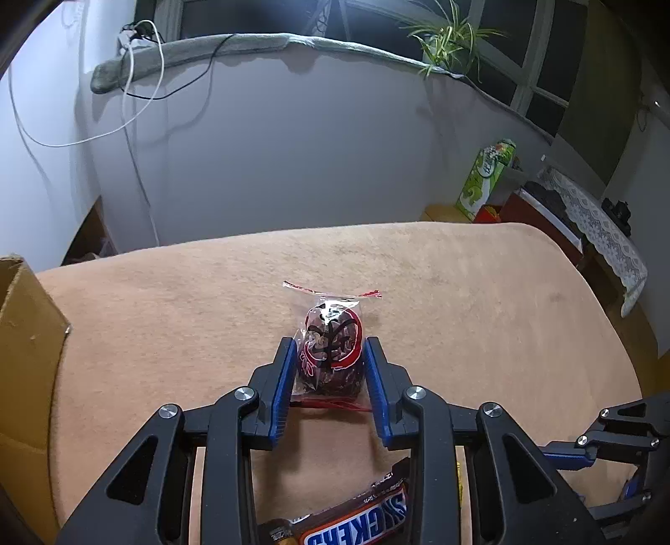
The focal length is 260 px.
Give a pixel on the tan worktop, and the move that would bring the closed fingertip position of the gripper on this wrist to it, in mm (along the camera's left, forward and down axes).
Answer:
(482, 302), offset (-128, 59, -15)

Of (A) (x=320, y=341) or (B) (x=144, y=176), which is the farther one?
(B) (x=144, y=176)

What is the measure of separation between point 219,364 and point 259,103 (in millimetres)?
521

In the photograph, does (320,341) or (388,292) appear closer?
(320,341)

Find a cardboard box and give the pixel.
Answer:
(25, 336)

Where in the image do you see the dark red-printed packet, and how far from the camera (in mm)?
[331, 352], 103 mm

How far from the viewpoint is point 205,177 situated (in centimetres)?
51.4

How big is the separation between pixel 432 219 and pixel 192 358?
2.697 feet

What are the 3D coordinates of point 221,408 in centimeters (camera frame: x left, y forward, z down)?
(3.4, 6.9, 4.1)

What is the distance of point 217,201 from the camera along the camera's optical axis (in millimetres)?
572

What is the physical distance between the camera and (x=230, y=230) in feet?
2.121

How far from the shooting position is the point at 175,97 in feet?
1.163

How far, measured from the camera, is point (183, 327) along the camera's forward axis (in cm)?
13.4

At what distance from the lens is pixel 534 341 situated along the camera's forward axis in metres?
0.169

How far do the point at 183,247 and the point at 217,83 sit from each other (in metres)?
0.429

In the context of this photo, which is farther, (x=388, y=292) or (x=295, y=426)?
(x=388, y=292)

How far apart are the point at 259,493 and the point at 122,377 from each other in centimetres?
9.8

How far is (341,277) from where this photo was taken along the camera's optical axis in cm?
18.0

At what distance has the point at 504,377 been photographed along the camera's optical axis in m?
0.144

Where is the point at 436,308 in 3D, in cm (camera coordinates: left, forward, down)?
(-7.8, 17.7, 2.2)
